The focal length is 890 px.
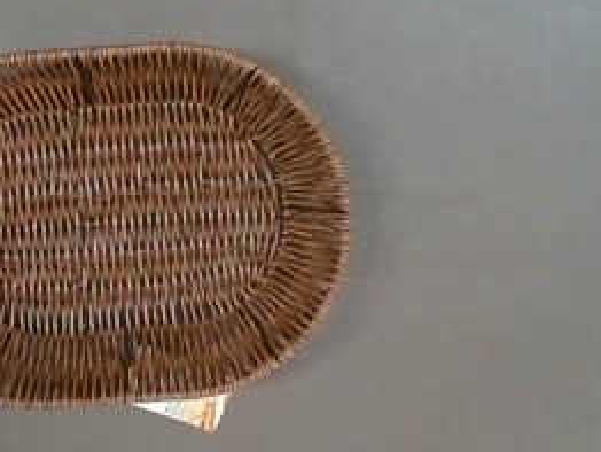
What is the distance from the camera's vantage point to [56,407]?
559mm

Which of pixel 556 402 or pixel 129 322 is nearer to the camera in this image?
pixel 129 322

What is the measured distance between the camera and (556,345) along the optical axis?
0.62 metres

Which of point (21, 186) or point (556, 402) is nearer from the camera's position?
point (21, 186)

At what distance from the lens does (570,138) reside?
1.962 ft

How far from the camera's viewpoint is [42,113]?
54.8 centimetres

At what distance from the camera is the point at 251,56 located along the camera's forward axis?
0.57m

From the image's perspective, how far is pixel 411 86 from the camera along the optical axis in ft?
1.91

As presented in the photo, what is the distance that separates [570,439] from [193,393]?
266 millimetres

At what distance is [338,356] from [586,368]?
0.17 meters

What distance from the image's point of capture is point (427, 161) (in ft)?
1.94

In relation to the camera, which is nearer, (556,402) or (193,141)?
(193,141)

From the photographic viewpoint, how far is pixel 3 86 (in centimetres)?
52.7

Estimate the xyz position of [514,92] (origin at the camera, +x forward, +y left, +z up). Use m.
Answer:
(0.589, -0.139, 0.087)

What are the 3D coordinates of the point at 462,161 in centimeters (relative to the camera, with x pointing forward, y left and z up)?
(59.4, -10.5, 4.3)

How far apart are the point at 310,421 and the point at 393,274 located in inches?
4.51

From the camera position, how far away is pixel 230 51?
561 mm

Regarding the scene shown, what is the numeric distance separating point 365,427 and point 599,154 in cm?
24.0

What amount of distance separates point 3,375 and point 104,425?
0.265ft

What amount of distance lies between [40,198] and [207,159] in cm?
11.0

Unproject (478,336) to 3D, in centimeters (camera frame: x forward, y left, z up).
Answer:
(61.6, -11.8, -7.3)
